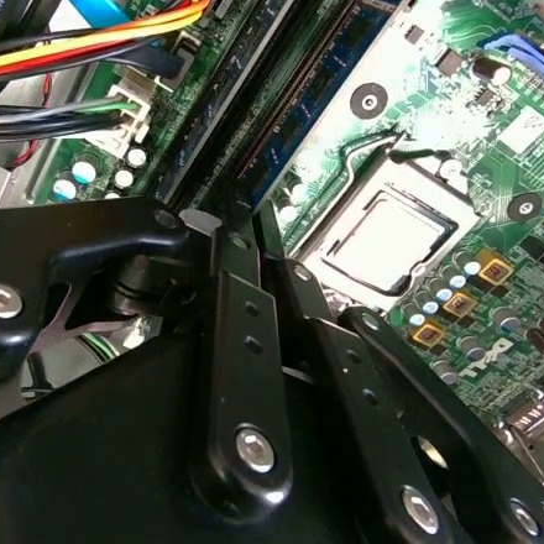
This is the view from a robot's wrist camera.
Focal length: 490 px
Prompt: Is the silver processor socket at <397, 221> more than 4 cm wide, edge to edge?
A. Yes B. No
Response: A.

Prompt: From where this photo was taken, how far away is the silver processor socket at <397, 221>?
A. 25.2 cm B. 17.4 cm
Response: B.

